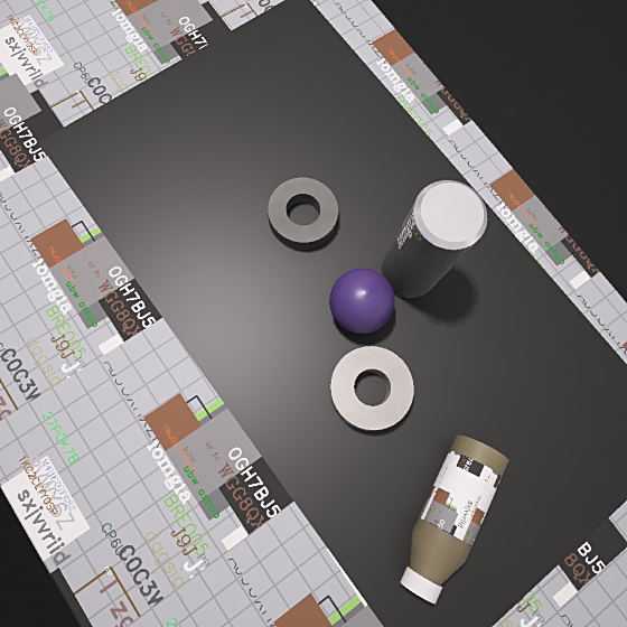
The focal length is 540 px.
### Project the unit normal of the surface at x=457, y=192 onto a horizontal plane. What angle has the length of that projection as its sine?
0 degrees

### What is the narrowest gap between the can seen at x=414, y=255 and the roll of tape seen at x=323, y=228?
2 inches

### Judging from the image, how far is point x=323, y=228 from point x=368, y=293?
3 inches

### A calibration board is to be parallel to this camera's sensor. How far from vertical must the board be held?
76 degrees

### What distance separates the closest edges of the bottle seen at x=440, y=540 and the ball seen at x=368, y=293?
4 inches

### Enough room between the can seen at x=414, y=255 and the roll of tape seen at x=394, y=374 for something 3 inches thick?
No

